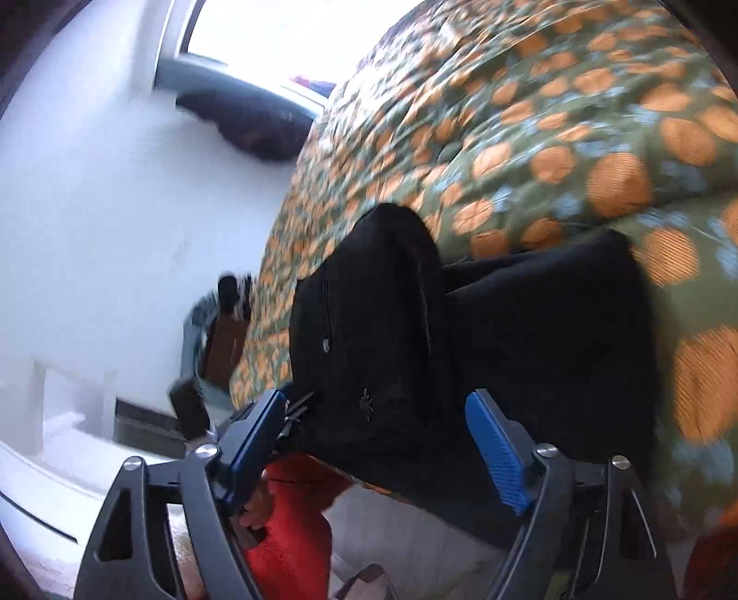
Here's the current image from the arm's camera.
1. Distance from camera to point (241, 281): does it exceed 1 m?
Yes.
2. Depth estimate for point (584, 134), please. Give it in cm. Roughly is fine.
14 cm.
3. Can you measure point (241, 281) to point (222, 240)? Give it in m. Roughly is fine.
0.49 m.
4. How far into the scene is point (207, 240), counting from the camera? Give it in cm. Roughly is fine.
181 cm.
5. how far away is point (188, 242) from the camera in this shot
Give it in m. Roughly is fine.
1.71 m.
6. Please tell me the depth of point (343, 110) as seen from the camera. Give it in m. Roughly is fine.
0.87 m.
